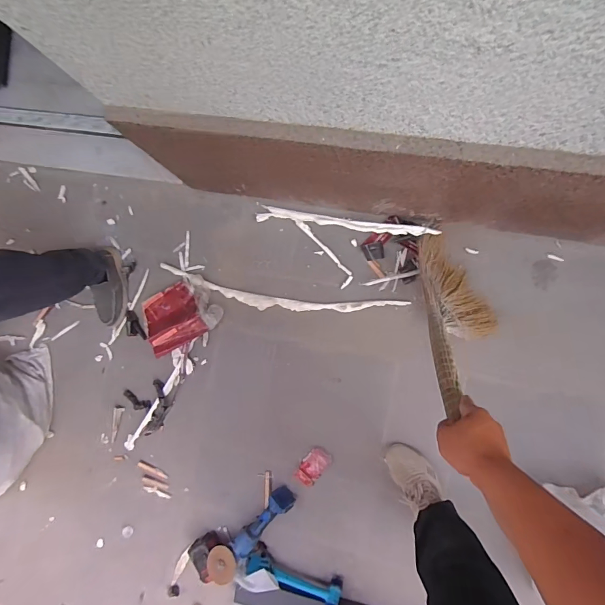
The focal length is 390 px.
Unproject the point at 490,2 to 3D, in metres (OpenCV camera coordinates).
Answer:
(0.210, -0.334, 0.429)

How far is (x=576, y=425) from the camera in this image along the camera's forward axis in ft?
3.64

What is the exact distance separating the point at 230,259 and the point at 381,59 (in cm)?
85.5

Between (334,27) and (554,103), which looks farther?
(554,103)

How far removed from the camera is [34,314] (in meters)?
1.45

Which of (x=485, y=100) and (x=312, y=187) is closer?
(x=485, y=100)

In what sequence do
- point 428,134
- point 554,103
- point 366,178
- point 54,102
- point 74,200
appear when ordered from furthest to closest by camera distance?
point 54,102, point 74,200, point 366,178, point 428,134, point 554,103

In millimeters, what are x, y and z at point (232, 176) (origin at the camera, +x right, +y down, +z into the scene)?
(-206, -375, 1143)

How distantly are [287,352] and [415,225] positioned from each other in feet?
1.83

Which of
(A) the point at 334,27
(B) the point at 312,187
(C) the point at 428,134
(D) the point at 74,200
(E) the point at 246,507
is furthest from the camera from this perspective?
(D) the point at 74,200

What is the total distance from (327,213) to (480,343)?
0.62 m

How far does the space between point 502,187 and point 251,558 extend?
4.014ft

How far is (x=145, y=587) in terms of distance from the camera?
49.19 inches

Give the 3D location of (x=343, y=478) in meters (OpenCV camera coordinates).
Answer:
(0.125, 0.540, 1.182)

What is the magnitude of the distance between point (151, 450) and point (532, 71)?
4.476 feet

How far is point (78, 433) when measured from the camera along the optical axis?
1305 mm

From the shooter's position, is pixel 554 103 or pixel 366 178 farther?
pixel 366 178

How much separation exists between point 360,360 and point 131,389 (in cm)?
77.1

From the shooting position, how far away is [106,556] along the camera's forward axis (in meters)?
1.27

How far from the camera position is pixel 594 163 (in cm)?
68.9

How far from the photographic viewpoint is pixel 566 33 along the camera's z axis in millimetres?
449

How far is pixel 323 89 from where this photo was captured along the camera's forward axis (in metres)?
0.66

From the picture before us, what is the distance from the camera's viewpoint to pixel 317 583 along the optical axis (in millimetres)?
1131
